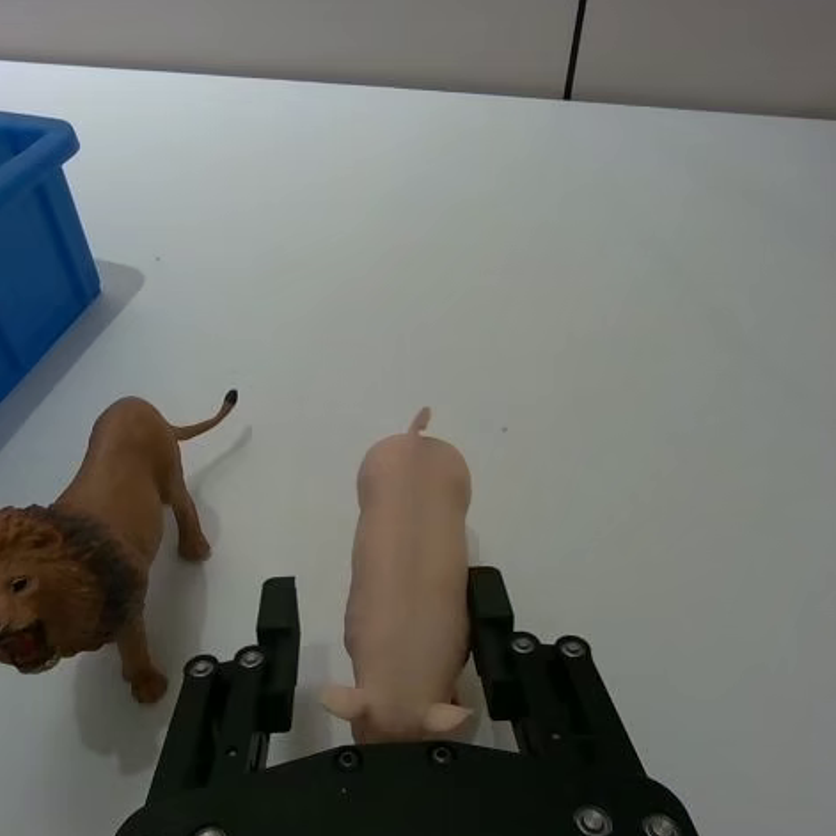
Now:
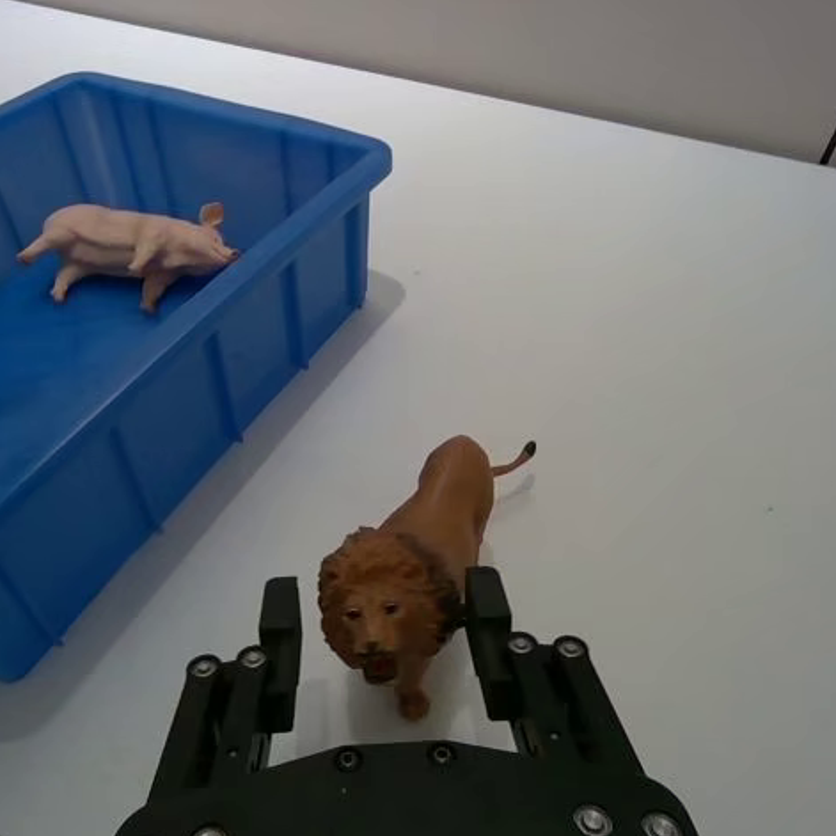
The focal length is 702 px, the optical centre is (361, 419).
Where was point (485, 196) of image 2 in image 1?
[232, 173]
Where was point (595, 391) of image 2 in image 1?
[338, 340]
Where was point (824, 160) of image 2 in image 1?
[567, 95]
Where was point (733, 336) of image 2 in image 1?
[475, 265]
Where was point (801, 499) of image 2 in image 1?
[539, 406]
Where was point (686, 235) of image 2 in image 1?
[431, 180]
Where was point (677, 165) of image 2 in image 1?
[423, 118]
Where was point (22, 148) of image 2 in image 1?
out of view
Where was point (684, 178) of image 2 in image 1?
[430, 128]
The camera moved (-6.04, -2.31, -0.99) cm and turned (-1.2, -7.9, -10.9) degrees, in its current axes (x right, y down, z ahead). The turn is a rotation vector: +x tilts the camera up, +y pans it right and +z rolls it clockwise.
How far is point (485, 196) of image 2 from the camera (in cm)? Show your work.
Same point in image 1: (232, 173)
Lens distortion: small
Corrected for the turn = (232, 173) rotated by (1.2, 7.9, 10.9) degrees = (379, 148)
Disparity in x = 379 - 485 = -106 px
Pixels from centre = 379 - 361 = 18 px
Depth = (focal length · move right - pixels from centre · move ahead) / disparity = (702 · (-6.04) - 18 · (-0.99)) / (-106) = (-4240.08 - (-17.82)) / (-106) = -4222.26 / (-106) = 39.8 cm
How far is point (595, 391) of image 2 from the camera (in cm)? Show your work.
Same point in image 1: (338, 340)
Lens distortion: small
Corrected for the turn = (338, 340) rotated by (1.2, 7.9, 10.9) degrees = (452, 331)
Disparity in x = 452 - 595 = -143 px
Pixels from centre = 452 - 361 = 91 px
Depth = (focal length · move right - pixels from centre · move ahead) / disparity = (702 · (-6.04) - 91 · (-0.99)) / (-143) = (-4240.08 - (-90.09)) / (-143) = -4149.99 / (-143) = 29.0 cm
